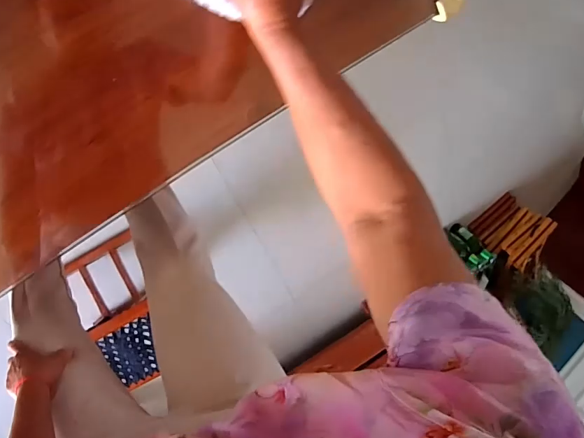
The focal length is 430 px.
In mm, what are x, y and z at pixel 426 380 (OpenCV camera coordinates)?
(77, 92, 222)

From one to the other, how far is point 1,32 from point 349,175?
385 mm

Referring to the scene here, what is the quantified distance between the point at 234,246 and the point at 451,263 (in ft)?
3.427

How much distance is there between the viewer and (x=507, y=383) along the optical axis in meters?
0.202

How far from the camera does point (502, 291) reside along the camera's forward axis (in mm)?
1922

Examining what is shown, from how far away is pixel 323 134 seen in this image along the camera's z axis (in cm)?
36.5

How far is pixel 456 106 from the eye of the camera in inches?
81.08

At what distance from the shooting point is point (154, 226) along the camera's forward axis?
735mm

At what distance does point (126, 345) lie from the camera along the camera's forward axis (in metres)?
0.965

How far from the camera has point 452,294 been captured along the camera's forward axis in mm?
270

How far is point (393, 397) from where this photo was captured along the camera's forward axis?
22.0 centimetres

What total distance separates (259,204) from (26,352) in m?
0.842

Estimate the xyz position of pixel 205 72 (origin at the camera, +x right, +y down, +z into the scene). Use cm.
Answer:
(-13.0, -22.1, 61.4)

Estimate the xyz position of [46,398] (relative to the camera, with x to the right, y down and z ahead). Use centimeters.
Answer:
(-31.7, 25.2, 47.2)

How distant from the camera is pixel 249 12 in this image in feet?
1.229
